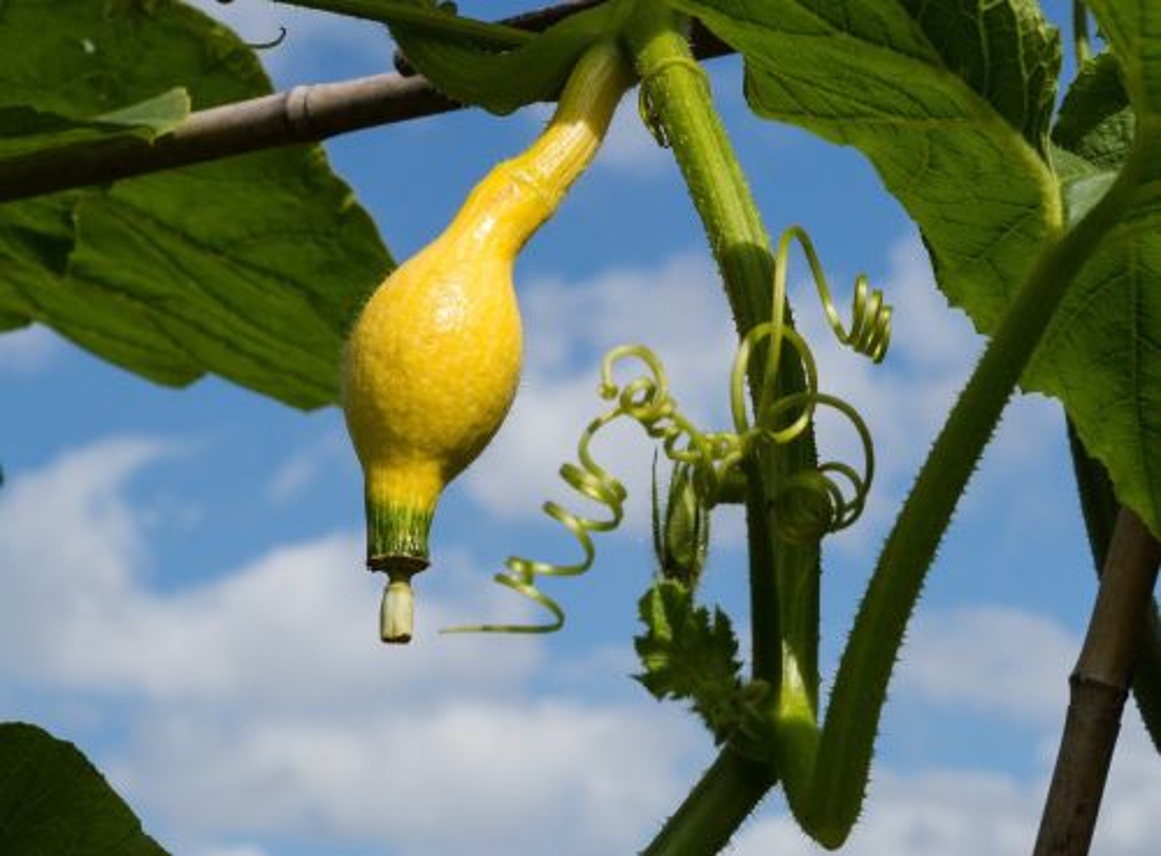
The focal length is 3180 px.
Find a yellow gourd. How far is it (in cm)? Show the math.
Pixel: (458, 337)
Edges: (384, 639), (597, 45)
Apparent size = √((597 - 384)² + (639 - 45)²) = 631 px
Real size ≈ 12.8 cm
Distance = focal length · real size / apparent size = 3180 · 12.8 / 631 = 64.5 cm
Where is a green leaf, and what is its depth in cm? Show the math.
Pixel: (690, 657)
Edges: (651, 588), (734, 731)
Apparent size = √((734 - 651)² + (731 - 588)²) = 165 px
Real size ≈ 3.4 cm
Distance = focal length · real size / apparent size = 3180 · 3.4 / 165 = 65.5 cm
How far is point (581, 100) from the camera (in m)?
0.711
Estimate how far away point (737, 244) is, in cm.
67.5
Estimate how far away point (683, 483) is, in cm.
67.2
